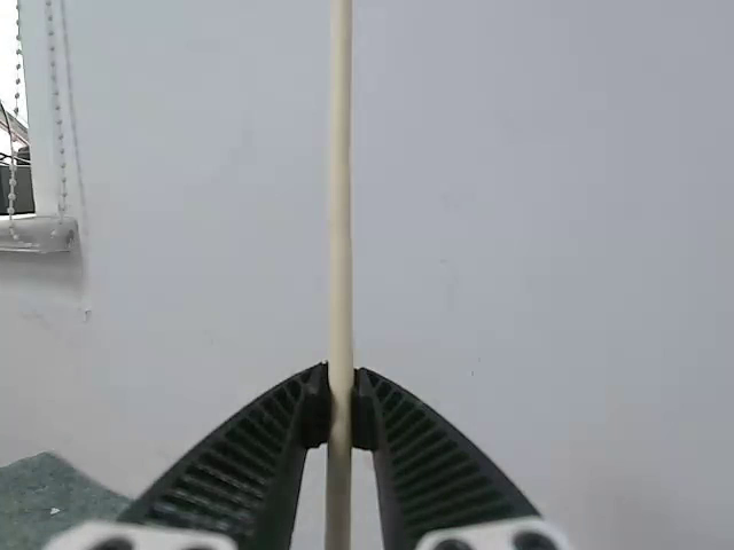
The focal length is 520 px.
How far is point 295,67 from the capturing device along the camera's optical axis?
0.347 meters

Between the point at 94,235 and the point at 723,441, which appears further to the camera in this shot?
the point at 94,235

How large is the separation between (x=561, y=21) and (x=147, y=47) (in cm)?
29.9

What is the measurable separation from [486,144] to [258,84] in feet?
0.545

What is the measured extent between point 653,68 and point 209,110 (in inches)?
11.25

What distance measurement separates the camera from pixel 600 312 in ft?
0.939

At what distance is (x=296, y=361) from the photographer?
38.8 cm

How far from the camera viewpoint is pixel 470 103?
30.1cm

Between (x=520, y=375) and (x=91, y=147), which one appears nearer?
(x=520, y=375)

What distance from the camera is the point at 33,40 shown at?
44.9cm

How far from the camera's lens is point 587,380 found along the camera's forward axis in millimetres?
296

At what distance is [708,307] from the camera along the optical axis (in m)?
0.261

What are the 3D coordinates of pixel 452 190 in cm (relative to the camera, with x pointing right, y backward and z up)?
(5.5, -31.3, 4.8)

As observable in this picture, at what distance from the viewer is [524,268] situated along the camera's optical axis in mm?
301

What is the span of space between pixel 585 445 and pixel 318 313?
18.9 cm

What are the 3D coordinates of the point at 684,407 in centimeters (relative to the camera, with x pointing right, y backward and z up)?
(17.0, -27.6, -7.2)

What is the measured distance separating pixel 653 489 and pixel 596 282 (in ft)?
0.398

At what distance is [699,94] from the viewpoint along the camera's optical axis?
25.0cm

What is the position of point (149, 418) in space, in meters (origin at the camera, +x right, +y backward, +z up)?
(-0.195, -0.482, -0.137)

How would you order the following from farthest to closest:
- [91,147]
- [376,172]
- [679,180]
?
[91,147] > [376,172] > [679,180]

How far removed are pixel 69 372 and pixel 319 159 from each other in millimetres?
366

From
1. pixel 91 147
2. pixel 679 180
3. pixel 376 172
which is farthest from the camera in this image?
pixel 91 147

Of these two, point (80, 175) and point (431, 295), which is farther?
point (80, 175)
